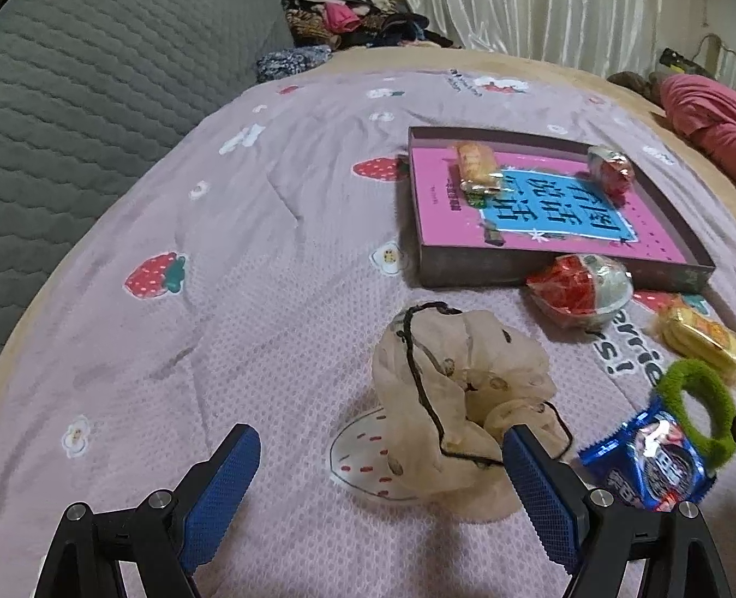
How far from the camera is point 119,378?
19.2cm

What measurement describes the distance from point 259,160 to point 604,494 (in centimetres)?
45.6

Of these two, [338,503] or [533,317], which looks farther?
[533,317]

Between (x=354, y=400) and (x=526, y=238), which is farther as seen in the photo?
(x=526, y=238)

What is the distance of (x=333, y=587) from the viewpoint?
0.11 m

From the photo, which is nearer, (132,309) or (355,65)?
(132,309)

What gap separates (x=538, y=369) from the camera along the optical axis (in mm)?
142

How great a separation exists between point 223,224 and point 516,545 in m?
0.34

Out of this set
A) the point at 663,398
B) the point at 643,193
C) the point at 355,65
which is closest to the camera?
the point at 663,398

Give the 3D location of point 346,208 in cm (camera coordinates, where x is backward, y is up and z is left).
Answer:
(-30.6, 8.4, 2.0)

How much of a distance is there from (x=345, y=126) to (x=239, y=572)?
1.638 feet

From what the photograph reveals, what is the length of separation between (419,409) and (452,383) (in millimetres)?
21

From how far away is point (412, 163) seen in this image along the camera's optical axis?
0.32m

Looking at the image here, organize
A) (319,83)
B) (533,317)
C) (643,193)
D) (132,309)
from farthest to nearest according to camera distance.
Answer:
(319,83) → (643,193) → (132,309) → (533,317)

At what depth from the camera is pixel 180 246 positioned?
286 mm

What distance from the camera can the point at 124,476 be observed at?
145mm

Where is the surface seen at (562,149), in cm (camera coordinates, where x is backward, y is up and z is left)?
(-35.9, 20.4, -24.9)

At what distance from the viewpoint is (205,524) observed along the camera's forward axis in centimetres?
6.4

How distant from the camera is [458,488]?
0.372ft

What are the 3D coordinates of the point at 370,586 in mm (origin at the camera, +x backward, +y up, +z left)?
(-110, -127, 1)

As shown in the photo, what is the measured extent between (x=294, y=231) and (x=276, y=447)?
0.19 metres

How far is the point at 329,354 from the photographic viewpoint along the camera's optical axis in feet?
0.66

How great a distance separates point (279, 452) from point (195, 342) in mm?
103
